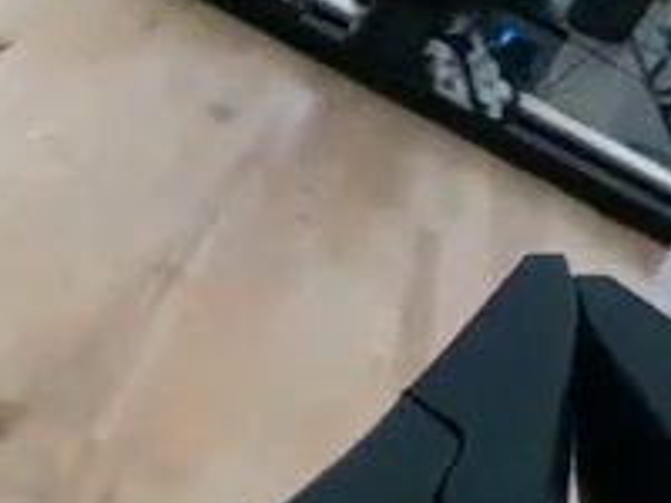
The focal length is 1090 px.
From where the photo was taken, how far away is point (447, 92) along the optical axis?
2.388 ft

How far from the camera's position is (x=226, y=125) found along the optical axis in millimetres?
566

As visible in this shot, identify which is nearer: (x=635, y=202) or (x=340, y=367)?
(x=340, y=367)

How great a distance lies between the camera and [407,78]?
0.721m

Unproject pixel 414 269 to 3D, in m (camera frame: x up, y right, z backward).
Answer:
(-0.008, 0.039, -0.528)

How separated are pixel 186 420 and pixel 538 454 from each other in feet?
1.002

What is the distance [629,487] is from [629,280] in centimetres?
58.7

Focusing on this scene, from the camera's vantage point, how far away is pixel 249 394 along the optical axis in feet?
1.286

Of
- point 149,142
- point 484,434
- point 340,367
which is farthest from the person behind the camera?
point 149,142

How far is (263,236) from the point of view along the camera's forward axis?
0.489 metres

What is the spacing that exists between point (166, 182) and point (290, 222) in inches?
2.37

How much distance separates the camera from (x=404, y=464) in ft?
0.222

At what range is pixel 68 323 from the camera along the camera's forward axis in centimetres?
37.9

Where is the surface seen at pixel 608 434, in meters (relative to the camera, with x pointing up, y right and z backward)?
(-0.014, 0.021, -0.085)

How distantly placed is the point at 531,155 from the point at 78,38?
0.313 m

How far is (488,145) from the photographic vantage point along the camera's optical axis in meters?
0.728

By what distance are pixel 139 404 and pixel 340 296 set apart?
0.440 feet

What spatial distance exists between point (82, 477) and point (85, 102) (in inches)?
9.27

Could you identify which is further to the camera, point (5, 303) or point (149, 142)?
point (149, 142)

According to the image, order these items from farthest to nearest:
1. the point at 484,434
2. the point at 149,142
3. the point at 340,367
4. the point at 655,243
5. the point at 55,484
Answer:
the point at 655,243 > the point at 149,142 > the point at 340,367 > the point at 55,484 > the point at 484,434

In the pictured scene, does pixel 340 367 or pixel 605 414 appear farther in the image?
pixel 340 367

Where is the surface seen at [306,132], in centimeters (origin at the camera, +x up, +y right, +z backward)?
(6.6, -1.5, -60.8)

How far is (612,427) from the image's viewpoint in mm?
84
